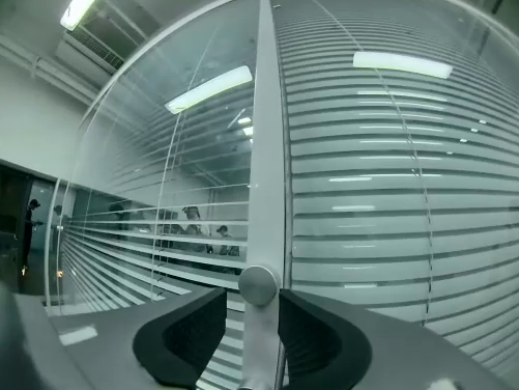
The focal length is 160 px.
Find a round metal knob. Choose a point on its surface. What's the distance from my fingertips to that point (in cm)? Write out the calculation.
Where the fingertips would meet: pixel (246, 291), depth ~ 10.7 cm
Round metal knob: pixel (257, 284), depth ~ 11.2 cm
Ahead = object depth - fingertip depth = 11.2 - 10.7 = 0.5 cm
Right of the fingertips ~ 0.8 cm
Down from the fingertips ~ -0.2 cm
Total distance = sqrt(ahead**2 + right**2 + down**2) = sqrt(0.5**2 + 0.8**2 + (-0.2)**2) = 1.0 cm
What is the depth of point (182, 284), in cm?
18.8
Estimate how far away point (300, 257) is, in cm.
14.7
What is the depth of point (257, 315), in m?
0.119
